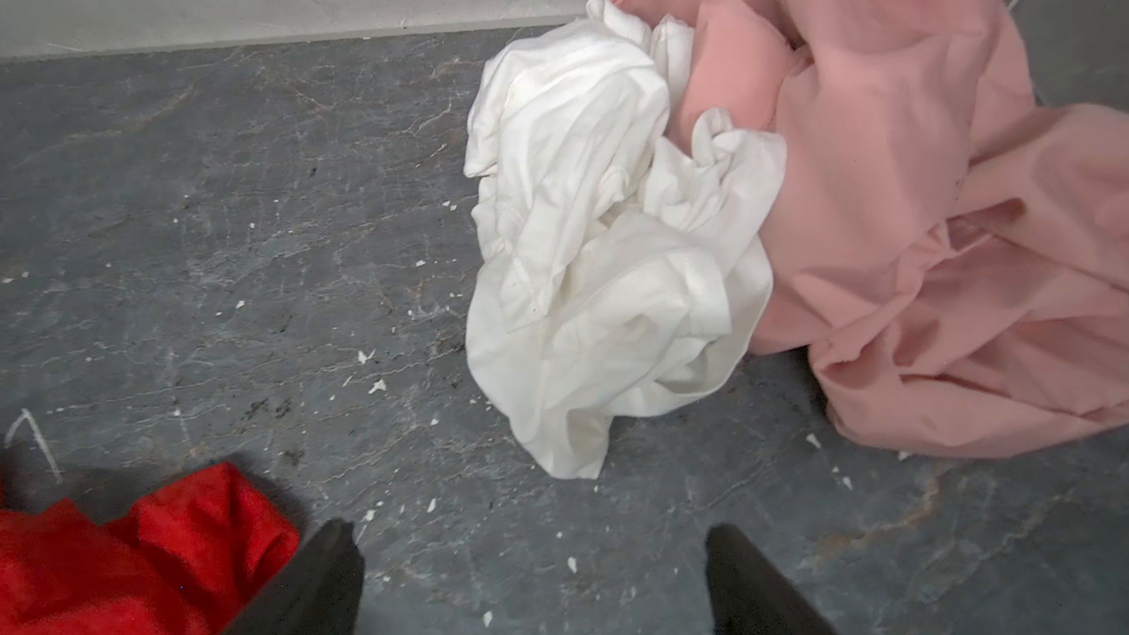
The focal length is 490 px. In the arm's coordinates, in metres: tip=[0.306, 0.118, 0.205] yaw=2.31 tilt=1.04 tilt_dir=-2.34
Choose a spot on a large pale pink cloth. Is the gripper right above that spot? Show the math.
Large pale pink cloth: at (984, 235)
Spot straight below the gripper: (565, 575)
Gap right in the picture ≈ 0.256 m
Gap up in the picture ≈ 0.158 m
Picture right, in the arm's axes = (cos(yaw), sin(yaw)) = (cos(2.31), sin(2.31)) = (-0.674, 0.739)
Picture up, in the arm's axes = (-sin(yaw), cos(yaw)) = (-0.739, -0.674)
Move = gap right × picture right + gap up × picture up = 0.256 × (-0.674, 0.739) + 0.158 × (-0.739, -0.674) = (-0.289, 0.083) m
New position = tip + move = (0.306, 0.118) + (-0.289, 0.083) = (0.017, 0.201) m
Distance to move = √((-0.289)² + 0.083²) = 0.301 m
Lined up (within 0.02 m)? 0.301 ≥ 0.02, so no
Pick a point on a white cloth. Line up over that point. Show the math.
White cloth: at (627, 280)
Spot straight below the gripper: (565, 575)
Gap right in the picture ≈ 0.039 m
Gap up in the picture ≈ 0.116 m
Picture right, in the arm's axes = (cos(yaw), sin(yaw)) = (cos(2.31), sin(2.31)) = (-0.674, 0.739)
Picture up, in the arm's axes = (-sin(yaw), cos(yaw)) = (-0.739, -0.674)
Move = gap right × picture right + gap up × picture up = 0.039 × (-0.674, 0.739) + 0.116 × (-0.739, -0.674) = (-0.112, -0.049) m
New position = tip + move = (0.306, 0.118) + (-0.112, -0.049) = (0.194, 0.069) m
Distance to move = √((-0.112)² + (-0.049)²) = 0.122 m
Lined up to begin with (within 0.02 m)? 0.122 ≥ 0.02, so no
